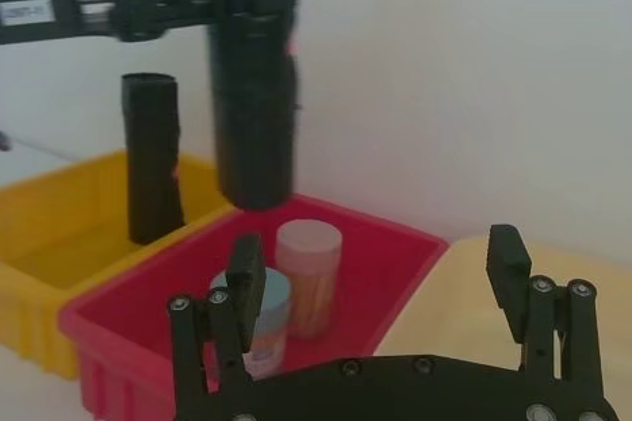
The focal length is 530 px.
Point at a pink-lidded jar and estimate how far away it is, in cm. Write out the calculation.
Location: (307, 242)
Endpoints: (309, 219), (309, 337)
Size in the image = 337 - 219 = 118 px
True size: about 9.1 cm
Distance = focal length * true size / size in the image = 530 * 9.1 / 118 = 40.9 cm
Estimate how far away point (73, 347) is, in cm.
33.4
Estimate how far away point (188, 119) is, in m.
0.604
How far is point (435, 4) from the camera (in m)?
0.449
